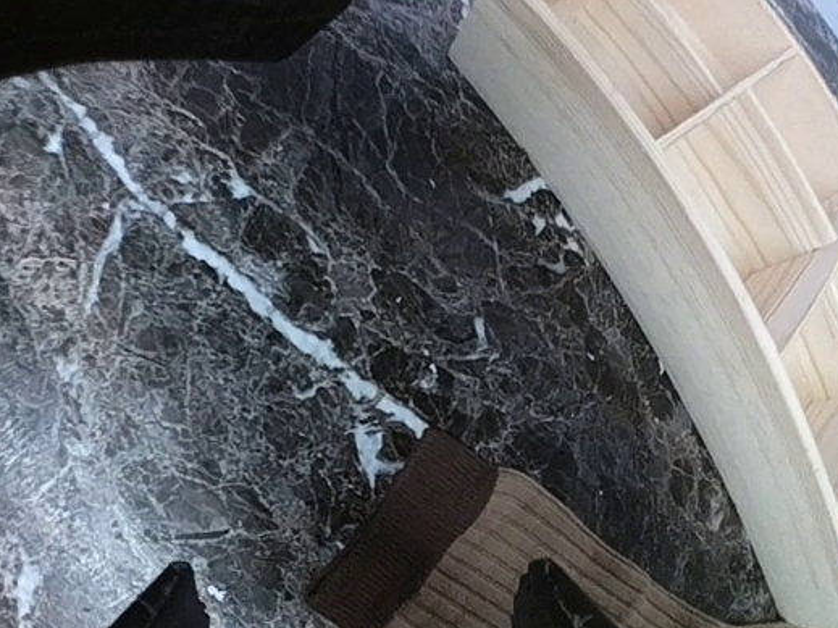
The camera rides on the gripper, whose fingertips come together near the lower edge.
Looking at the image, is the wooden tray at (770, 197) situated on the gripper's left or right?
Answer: Right.
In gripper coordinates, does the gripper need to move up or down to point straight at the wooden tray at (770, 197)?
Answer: Up.
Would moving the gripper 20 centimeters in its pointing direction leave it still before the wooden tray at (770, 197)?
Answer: No.
